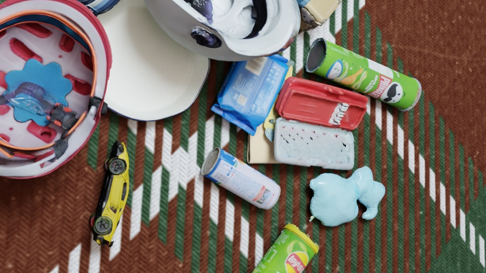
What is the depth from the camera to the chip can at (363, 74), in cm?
94.6
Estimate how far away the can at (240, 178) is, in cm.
82.5
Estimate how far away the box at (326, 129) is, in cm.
89.0
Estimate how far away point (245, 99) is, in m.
0.821
